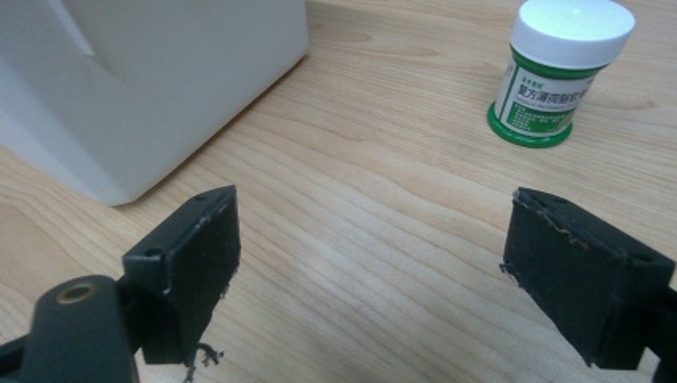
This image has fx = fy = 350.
Taking 30 centimetres as the threshold, is the green label @ (559, 72) beyond it from the camera? No
Given the surface at (492, 115) and the surface at (235, 280), return the one farther from the camera. The surface at (492, 115)
closest to cam between the surface at (508, 364) and the surface at (626, 166)? The surface at (508, 364)
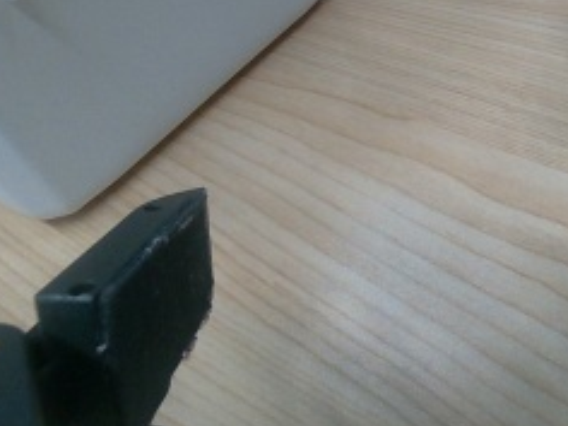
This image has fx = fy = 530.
Taking 10 centimetres as the threshold, is the surface at (148, 44) beyond it from the camera? Yes
Given the surface at (415, 383) and the surface at (391, 196), return the one farther from the camera. The surface at (391, 196)
closest to cam between the surface at (465, 49) and the surface at (104, 25)? The surface at (104, 25)
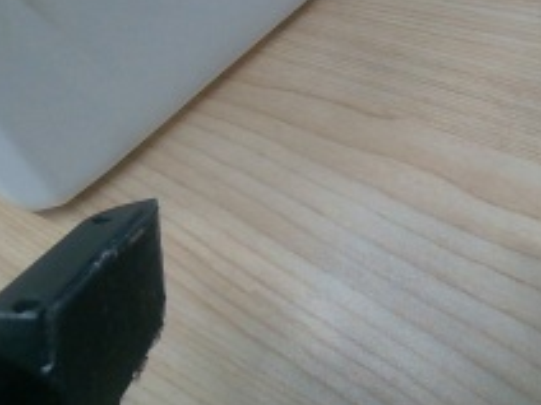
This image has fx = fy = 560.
Taking 10 centimetres as the threshold, is the surface at (167, 72) beyond it from the camera? Yes
Given the surface at (307, 401) and the surface at (458, 11), return the one farther from the camera. The surface at (458, 11)
closest to cam between the surface at (11, 26) and the surface at (361, 72)? The surface at (11, 26)
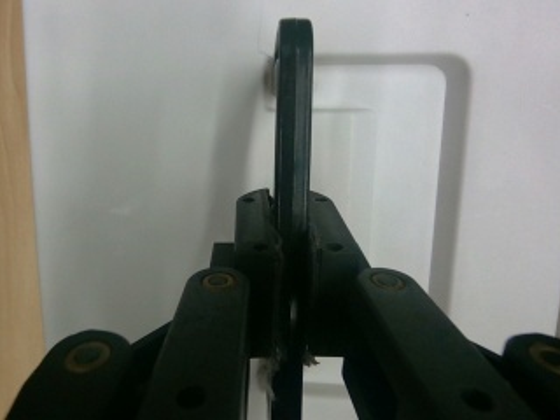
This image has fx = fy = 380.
Taking 10 centimetres as the threshold, is the surface at (403, 364) beyond it from the camera? No
Given the surface at (322, 342) and the surface at (6, 160), return the one farther from the camera. The surface at (6, 160)
closest to cam between the surface at (48, 128) and the surface at (399, 343)? The surface at (399, 343)
